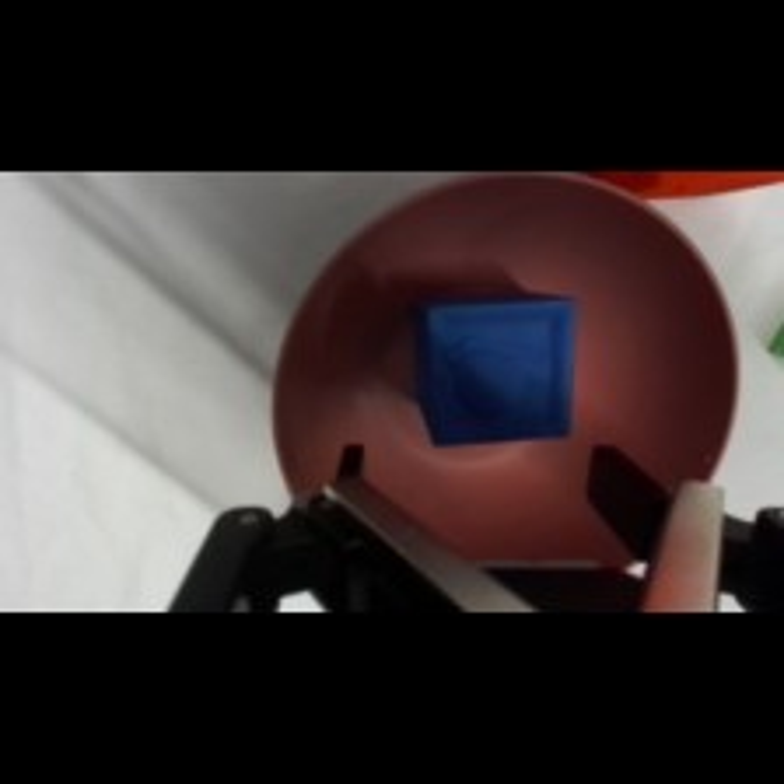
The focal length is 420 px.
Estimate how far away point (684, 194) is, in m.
0.16
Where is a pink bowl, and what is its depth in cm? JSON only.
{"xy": [656, 358], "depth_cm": 18.0}
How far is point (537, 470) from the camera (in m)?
0.22
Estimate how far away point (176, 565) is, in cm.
23.6
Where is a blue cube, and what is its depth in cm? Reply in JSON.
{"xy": [484, 372], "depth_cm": 15.2}
